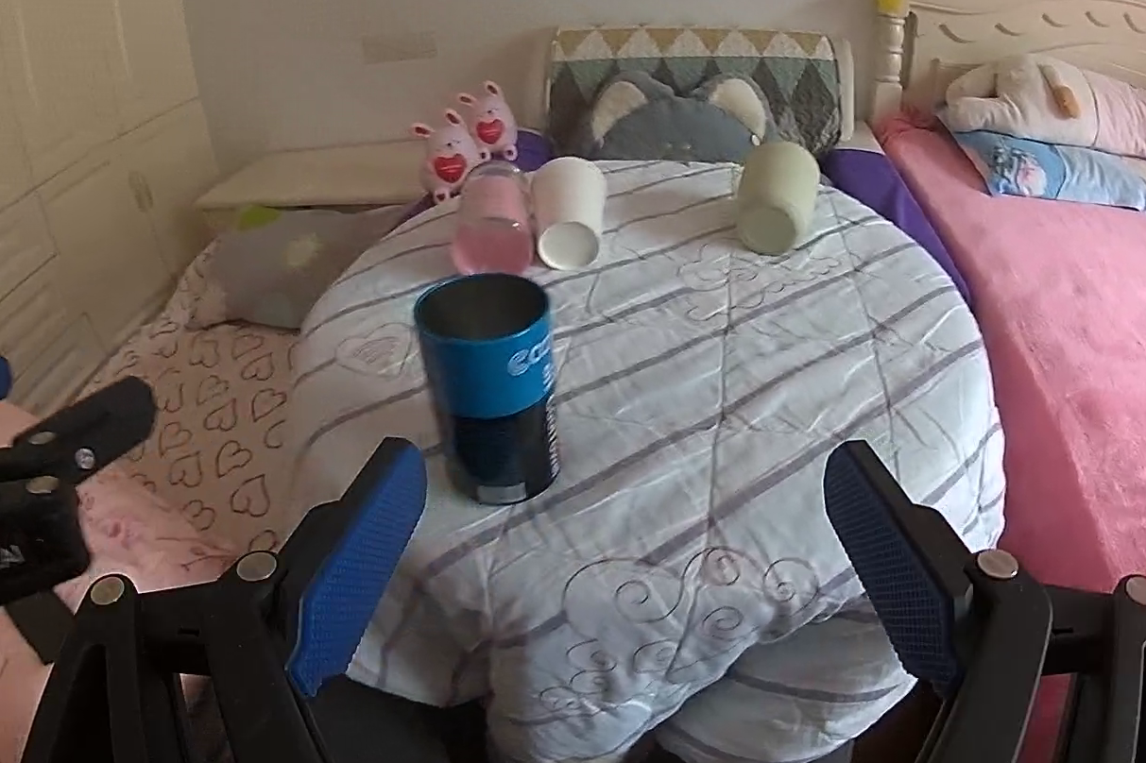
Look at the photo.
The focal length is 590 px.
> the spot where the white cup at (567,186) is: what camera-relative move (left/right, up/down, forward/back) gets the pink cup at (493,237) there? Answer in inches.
2.2 inches to the right, 1.9 inches up and 1.6 inches forward.
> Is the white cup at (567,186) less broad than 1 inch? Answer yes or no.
No.
